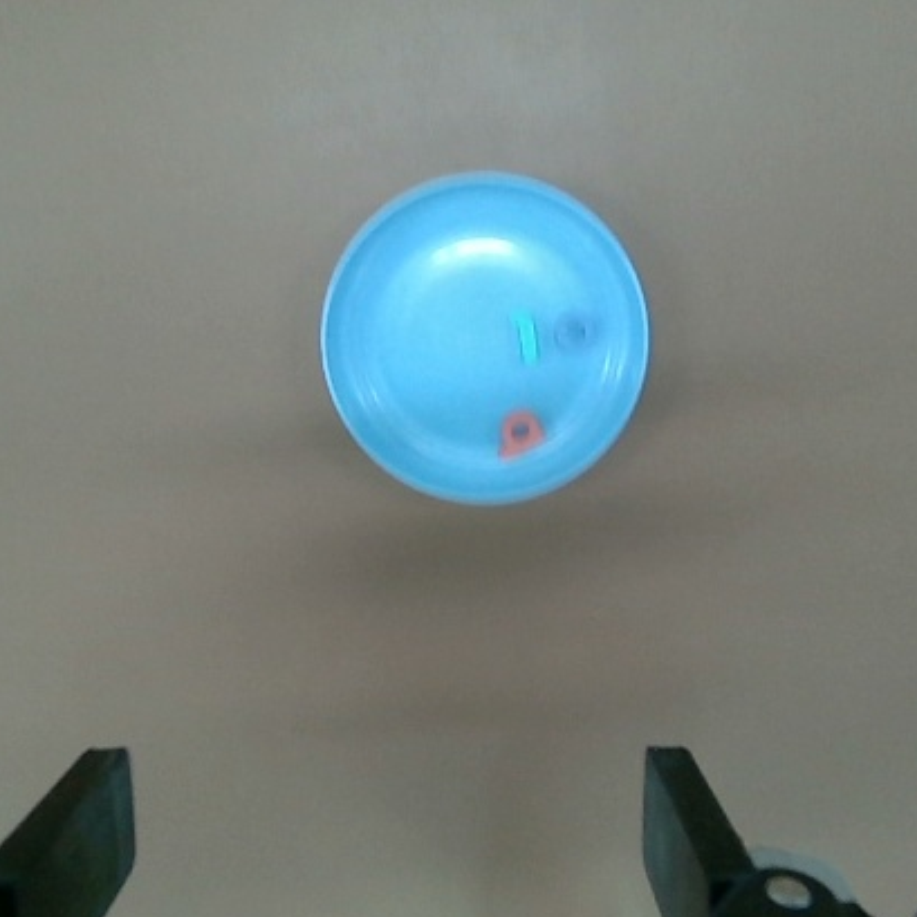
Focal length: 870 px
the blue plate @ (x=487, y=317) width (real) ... 19.6 centimetres
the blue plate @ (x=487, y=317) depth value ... 54.0 centimetres
